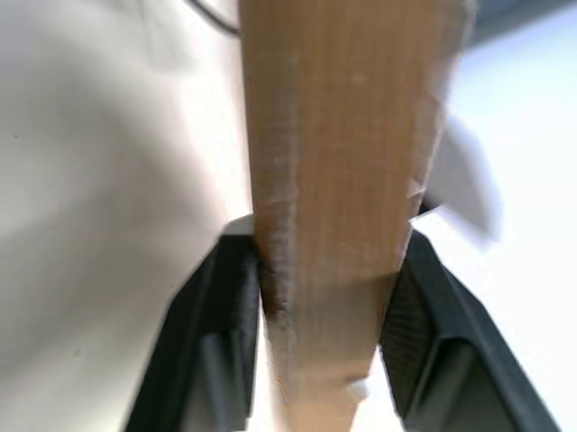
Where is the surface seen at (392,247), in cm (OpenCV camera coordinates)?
(1.9, 0.6, 6.3)

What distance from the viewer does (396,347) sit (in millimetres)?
69

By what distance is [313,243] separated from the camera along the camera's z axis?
2.45 inches

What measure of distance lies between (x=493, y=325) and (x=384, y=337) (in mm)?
22

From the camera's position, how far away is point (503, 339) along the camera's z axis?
0.202 ft

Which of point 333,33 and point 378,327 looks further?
point 378,327

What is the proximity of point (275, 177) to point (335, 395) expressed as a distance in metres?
0.069

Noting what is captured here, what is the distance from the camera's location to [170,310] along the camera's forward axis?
2.43 inches

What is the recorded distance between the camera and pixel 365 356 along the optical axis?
0.277 feet

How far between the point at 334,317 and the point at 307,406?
0.042 metres

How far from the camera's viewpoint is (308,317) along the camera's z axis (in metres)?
0.073

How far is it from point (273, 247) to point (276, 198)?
0.010 meters

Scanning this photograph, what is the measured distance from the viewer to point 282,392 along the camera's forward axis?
0.097m

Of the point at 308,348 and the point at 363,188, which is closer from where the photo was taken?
the point at 363,188

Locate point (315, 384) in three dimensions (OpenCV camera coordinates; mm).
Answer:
(8, 44, 92)

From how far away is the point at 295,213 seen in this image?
6.0cm

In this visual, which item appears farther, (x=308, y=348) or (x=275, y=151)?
(x=308, y=348)

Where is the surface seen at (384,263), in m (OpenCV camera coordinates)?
(0.018, 0.009, 0.064)

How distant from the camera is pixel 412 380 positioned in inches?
2.51

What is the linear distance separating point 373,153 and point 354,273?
0.022 m

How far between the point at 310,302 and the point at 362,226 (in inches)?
0.80
